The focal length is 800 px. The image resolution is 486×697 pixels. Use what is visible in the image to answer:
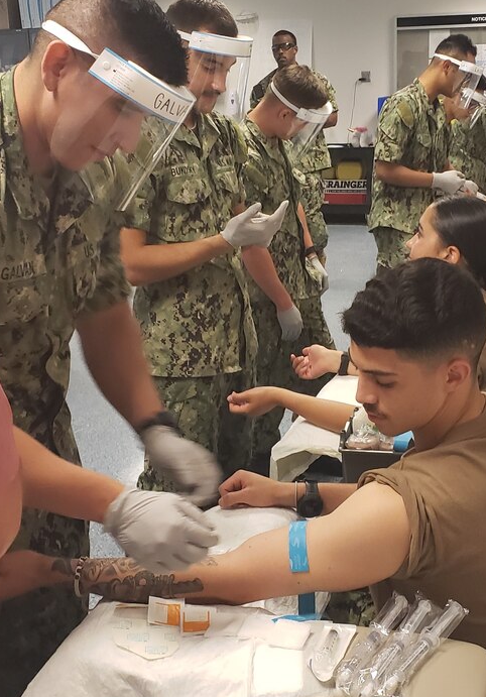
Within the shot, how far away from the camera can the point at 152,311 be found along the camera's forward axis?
2.25m

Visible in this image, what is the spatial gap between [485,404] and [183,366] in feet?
3.64

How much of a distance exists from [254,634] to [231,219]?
1395mm

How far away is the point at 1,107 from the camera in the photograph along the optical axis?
1191 mm

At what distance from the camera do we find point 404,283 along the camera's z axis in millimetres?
1292

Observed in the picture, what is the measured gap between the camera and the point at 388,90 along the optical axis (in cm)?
892

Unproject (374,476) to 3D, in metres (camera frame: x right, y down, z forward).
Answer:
(0.19, 0.18, 1.14)

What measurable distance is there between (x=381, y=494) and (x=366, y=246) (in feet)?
21.4

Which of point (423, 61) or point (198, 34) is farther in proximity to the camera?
point (423, 61)

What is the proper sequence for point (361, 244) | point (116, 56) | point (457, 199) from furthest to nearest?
1. point (361, 244)
2. point (457, 199)
3. point (116, 56)

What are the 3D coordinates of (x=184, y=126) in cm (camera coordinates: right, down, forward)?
(-16, -59, 214)

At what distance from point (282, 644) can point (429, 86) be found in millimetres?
3186

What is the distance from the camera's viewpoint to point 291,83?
265cm

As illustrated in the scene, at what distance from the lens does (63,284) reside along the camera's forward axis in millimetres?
1354

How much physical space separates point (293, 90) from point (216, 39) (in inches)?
26.1

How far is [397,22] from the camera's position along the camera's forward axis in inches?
339

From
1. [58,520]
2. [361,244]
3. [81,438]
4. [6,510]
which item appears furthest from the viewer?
[361,244]

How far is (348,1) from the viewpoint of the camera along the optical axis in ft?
28.8

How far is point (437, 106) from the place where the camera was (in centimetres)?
375

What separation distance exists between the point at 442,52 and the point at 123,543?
3215mm

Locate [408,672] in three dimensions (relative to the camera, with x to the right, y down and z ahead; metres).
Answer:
(0.20, 0.40, 0.98)

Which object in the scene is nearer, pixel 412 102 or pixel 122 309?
pixel 122 309
